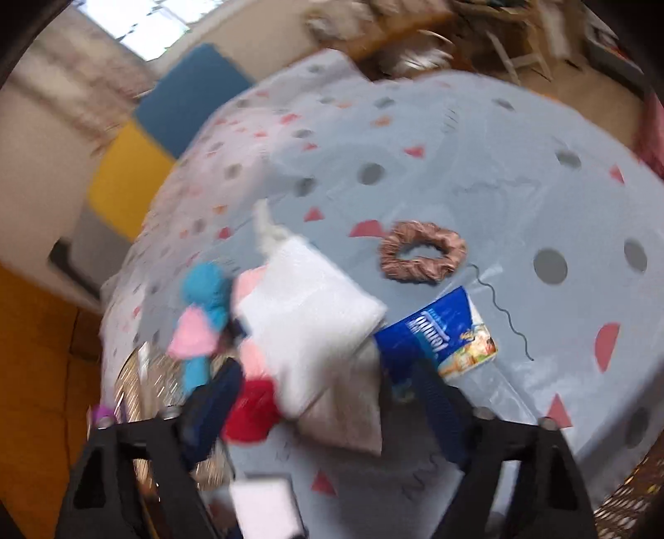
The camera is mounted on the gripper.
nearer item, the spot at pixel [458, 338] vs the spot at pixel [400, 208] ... The spot at pixel [458, 338]
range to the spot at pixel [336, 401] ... 170 mm
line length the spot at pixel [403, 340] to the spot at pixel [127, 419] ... 303 mm
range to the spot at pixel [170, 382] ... 239 mm
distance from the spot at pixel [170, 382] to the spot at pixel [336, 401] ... 200 mm
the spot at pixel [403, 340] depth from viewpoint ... 163 mm
